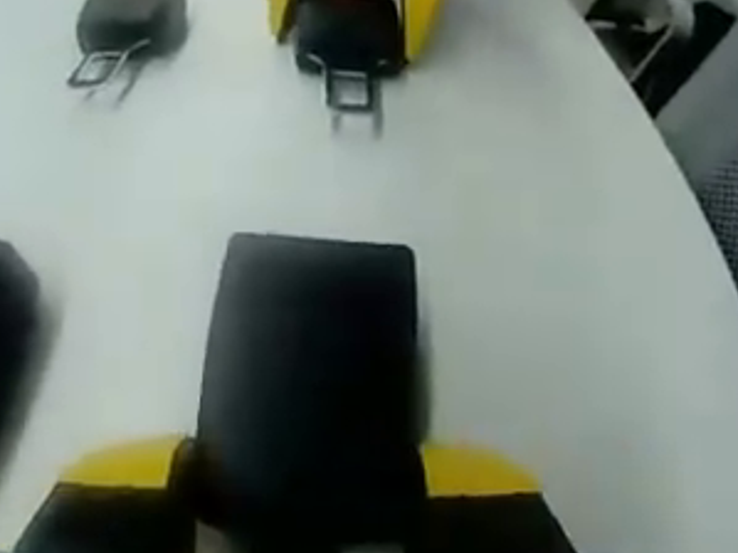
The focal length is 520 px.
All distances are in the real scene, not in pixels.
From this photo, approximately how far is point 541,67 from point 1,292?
10.82 inches

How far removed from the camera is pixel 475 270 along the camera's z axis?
17.7cm

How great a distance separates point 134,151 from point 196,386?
105mm

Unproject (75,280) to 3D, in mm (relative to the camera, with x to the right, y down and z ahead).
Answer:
(-96, 4, 153)

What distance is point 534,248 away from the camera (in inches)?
7.32

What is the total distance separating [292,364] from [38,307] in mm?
92

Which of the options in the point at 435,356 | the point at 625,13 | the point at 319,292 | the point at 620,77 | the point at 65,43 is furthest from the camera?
the point at 625,13

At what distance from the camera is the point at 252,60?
236mm

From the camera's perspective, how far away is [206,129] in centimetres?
20.2

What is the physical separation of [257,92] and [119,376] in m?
0.142

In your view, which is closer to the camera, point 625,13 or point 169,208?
point 169,208

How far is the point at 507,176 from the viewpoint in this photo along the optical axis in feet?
0.679

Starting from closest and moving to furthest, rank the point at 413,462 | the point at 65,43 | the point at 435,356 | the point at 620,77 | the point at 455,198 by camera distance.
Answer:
the point at 413,462, the point at 435,356, the point at 455,198, the point at 65,43, the point at 620,77

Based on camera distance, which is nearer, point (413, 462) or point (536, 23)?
point (413, 462)

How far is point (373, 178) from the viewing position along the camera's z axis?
19.6 centimetres

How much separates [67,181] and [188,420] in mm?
110

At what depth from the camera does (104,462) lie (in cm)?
9.1

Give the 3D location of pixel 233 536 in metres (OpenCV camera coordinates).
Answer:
(-0.031, 0.067, 0.118)

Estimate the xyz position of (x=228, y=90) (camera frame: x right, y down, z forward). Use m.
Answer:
(-0.063, -0.084, 0.219)

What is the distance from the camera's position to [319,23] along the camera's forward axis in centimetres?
21.7

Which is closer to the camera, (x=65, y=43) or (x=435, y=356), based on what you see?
(x=435, y=356)

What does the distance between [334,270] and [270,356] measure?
0.093ft

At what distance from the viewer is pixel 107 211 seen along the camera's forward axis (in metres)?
0.171
